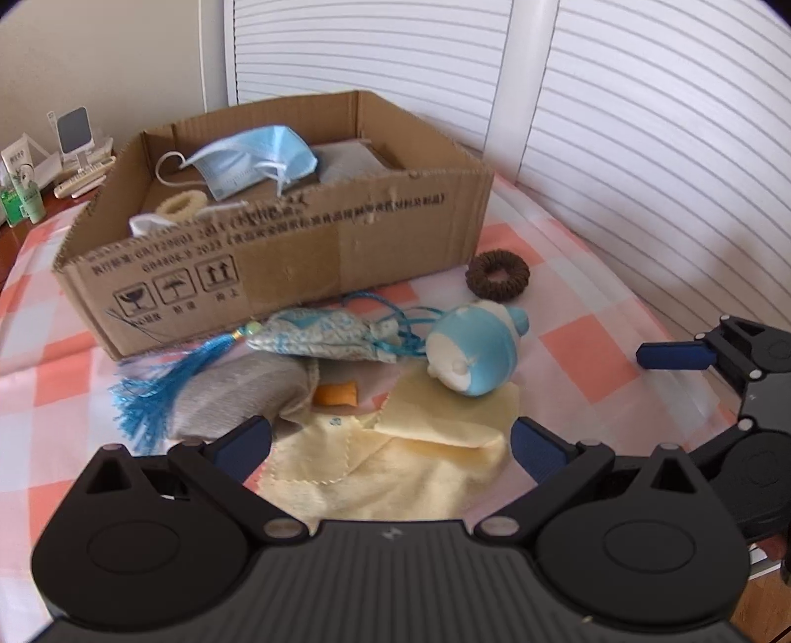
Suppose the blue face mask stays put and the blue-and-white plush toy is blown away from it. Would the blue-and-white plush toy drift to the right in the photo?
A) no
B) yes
B

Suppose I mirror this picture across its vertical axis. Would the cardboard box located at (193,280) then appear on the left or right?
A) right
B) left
A

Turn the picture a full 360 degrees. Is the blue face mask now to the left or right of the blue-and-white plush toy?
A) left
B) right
A

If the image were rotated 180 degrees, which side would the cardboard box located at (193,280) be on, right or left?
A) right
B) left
A

